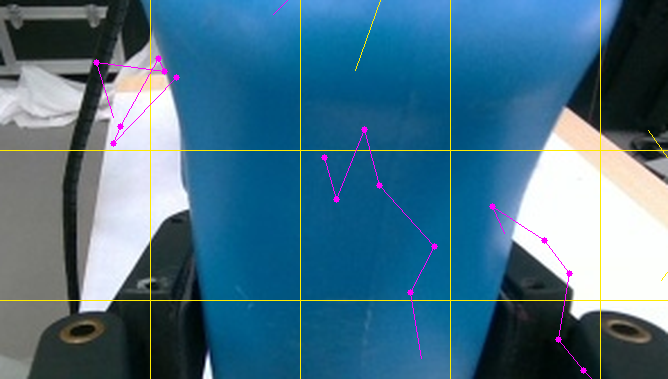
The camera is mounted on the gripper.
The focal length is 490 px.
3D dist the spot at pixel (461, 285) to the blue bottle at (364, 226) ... 0.019 m.
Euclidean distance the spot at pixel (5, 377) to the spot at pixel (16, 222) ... 1.111 m.
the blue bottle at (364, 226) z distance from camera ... 0.056 m.
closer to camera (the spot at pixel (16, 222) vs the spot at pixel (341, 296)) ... The spot at pixel (341, 296).
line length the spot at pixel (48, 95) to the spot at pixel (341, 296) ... 2.062 m.
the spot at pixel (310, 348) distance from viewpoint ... 0.066 m.
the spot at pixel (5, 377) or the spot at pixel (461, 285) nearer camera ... The spot at pixel (461, 285).
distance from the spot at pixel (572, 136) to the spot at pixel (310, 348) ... 0.645 m.
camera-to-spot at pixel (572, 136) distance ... 0.636 m.
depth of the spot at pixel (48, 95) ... 1.771 m.
